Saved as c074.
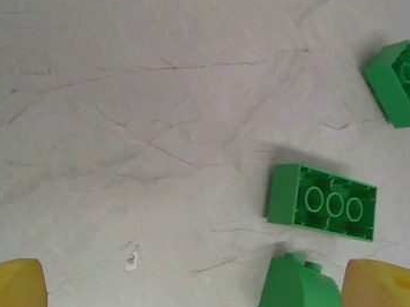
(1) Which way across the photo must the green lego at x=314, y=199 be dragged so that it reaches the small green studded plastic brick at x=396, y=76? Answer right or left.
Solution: right
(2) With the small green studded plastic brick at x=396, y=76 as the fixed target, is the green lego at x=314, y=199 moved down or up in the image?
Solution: up
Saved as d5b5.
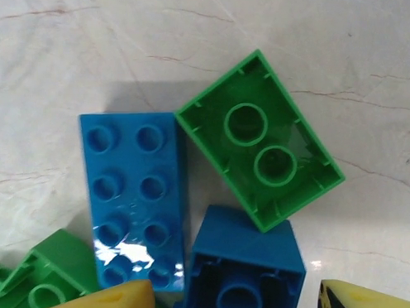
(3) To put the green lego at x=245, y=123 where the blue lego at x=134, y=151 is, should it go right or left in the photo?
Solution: left
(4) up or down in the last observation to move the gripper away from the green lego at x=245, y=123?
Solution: down
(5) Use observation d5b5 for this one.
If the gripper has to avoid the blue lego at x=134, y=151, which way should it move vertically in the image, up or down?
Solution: down
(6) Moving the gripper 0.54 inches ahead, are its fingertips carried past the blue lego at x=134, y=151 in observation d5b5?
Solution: no
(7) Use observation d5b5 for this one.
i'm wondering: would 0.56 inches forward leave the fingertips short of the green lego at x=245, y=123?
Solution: yes
